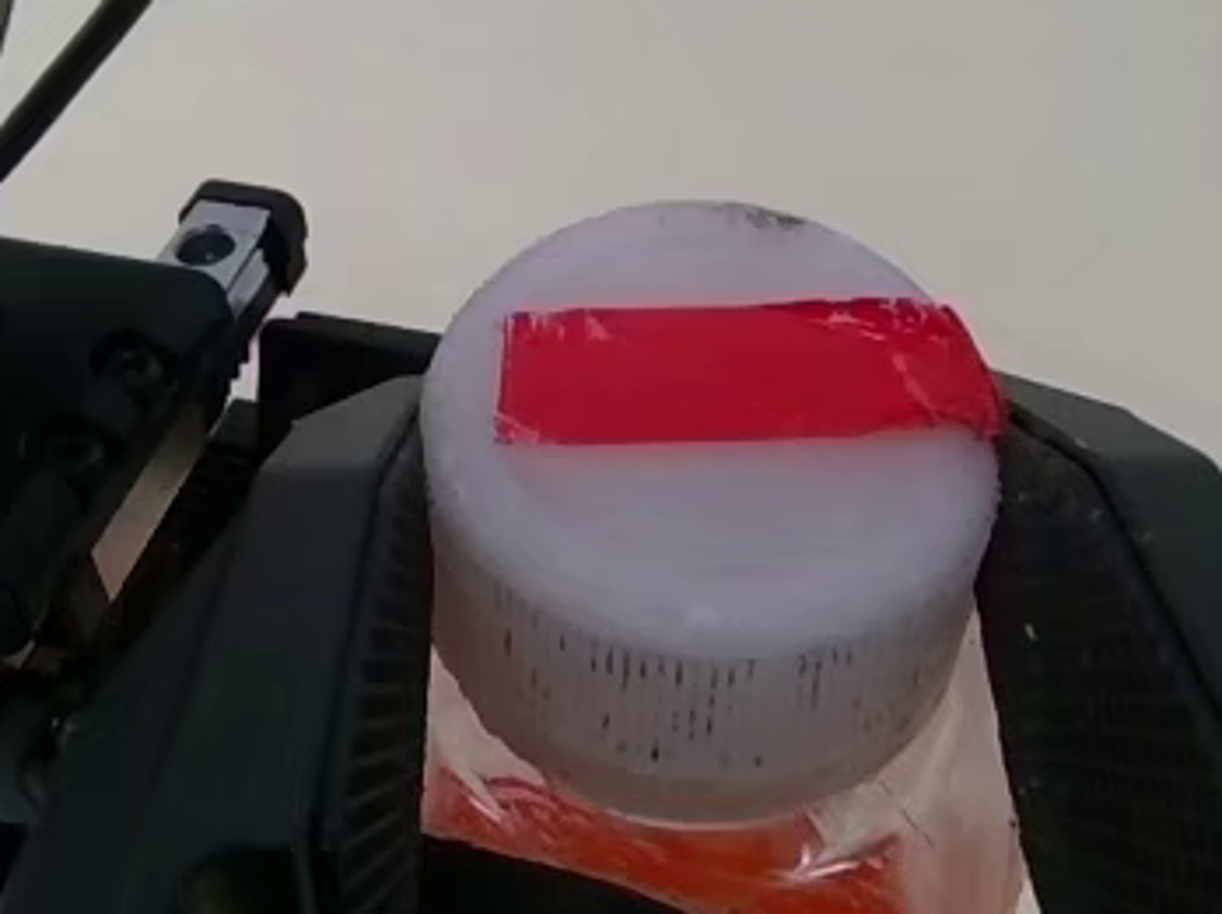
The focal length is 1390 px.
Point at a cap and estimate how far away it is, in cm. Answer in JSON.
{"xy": [712, 449], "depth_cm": 8.8}
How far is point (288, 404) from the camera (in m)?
0.153
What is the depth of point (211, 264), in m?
0.155
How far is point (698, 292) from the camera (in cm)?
9.6
